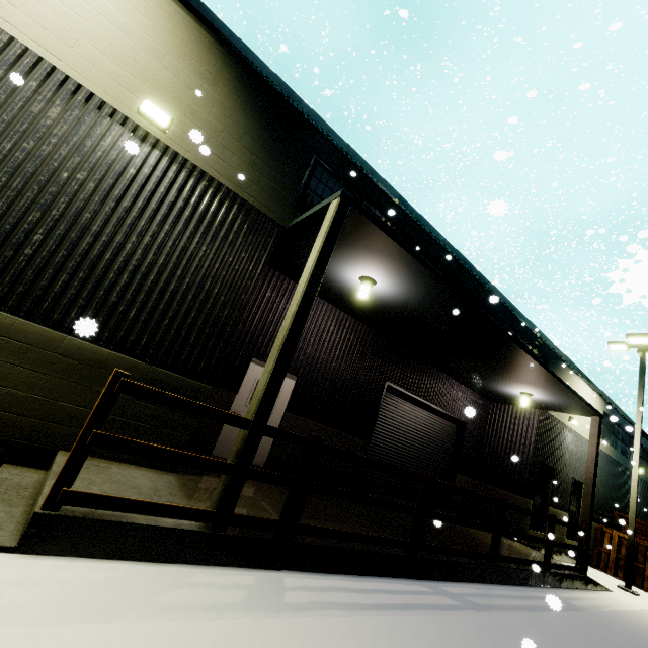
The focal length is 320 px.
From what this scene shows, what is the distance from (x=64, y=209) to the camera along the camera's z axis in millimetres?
4734

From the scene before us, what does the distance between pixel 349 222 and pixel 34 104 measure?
15.9 ft

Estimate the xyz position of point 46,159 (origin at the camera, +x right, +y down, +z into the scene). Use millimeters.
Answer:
(-3981, -2357, 4641)

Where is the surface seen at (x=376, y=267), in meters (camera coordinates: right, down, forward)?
(1.10, -1.18, 6.81)

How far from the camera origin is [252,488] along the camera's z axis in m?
6.18

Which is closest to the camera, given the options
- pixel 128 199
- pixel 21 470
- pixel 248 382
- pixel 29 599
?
pixel 29 599

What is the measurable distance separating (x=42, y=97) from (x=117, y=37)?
1.64 meters

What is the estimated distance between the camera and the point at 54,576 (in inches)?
108

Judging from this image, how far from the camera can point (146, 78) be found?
17.8 ft

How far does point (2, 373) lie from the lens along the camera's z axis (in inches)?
169

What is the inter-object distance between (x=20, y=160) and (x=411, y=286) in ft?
22.2

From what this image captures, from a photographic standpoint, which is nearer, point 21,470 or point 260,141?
point 21,470

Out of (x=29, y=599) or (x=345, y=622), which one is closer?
(x=29, y=599)

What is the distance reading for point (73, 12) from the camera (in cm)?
490

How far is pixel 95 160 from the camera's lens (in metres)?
4.97

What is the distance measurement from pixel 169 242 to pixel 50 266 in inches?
65.3

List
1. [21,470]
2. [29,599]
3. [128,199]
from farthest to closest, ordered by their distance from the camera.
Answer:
[128,199]
[21,470]
[29,599]

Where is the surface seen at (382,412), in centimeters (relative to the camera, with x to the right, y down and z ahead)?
(201, 306, 1120)

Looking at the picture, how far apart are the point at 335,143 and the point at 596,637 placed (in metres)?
10.6

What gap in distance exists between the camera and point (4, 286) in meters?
4.34

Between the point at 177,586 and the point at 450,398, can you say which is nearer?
the point at 177,586

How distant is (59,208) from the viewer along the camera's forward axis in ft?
15.4

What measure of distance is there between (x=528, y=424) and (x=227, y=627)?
13.8m
